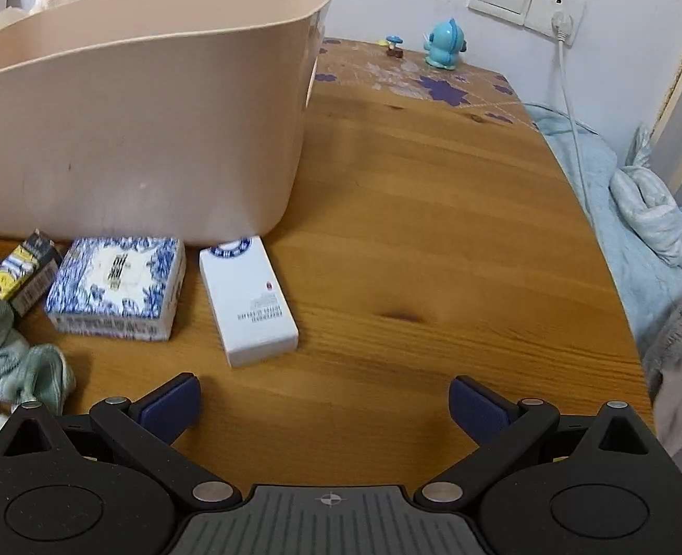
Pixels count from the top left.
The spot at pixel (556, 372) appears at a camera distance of 0.18 meters.
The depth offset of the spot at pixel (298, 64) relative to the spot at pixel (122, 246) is -0.03 meters.
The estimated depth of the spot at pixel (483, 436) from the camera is 0.11 meters.
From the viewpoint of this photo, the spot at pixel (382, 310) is 0.19 meters away.
